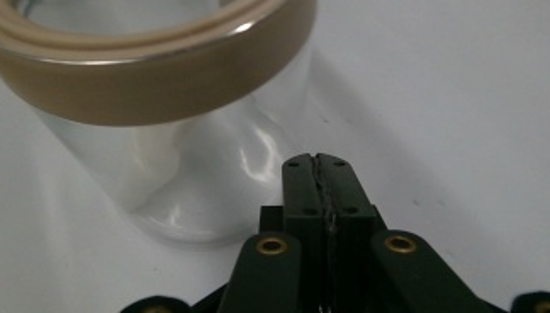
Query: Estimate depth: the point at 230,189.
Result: 145 millimeters.
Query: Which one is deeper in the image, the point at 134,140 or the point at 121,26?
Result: the point at 121,26
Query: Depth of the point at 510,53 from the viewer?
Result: Looks like 194 millimeters.
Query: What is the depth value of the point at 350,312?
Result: About 75 millimeters.
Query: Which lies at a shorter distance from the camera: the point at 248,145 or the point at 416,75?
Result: the point at 248,145
